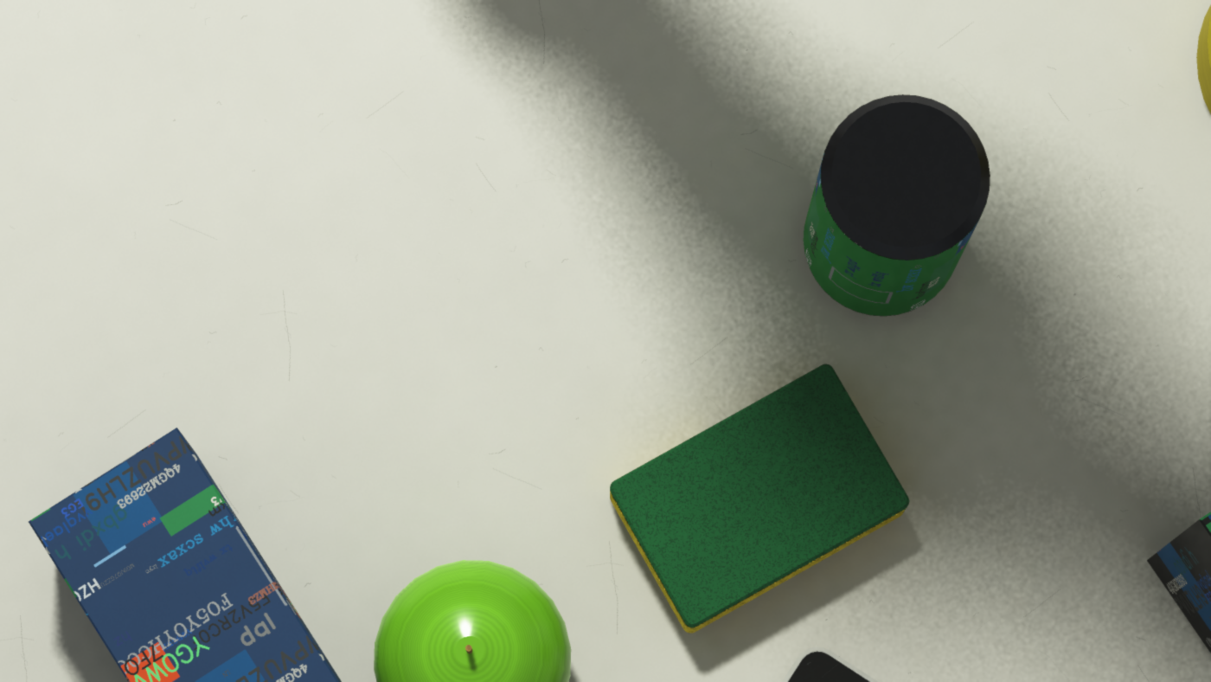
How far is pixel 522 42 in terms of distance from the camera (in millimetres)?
1470

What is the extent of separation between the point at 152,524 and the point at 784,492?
25.7cm

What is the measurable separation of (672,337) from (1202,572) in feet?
0.806

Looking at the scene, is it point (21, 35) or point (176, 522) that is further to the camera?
point (21, 35)

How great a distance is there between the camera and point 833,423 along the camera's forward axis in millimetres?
1411

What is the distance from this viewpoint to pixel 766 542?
4.601 ft

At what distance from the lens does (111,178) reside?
4.786 ft

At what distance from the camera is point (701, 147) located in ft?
4.797

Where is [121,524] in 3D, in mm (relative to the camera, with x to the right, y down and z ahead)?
(-191, 73, 1360)

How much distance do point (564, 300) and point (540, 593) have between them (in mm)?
140

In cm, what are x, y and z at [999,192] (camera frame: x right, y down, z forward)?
(16.7, -6.3, 145.9)

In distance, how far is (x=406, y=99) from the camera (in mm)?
1466

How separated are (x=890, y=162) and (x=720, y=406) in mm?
156

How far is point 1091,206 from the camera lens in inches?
57.40

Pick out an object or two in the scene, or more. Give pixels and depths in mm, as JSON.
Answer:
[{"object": "sponge", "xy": [758, 498], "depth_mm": 1406}]

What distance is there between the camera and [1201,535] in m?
1.316

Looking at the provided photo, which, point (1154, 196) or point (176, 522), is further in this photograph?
point (1154, 196)
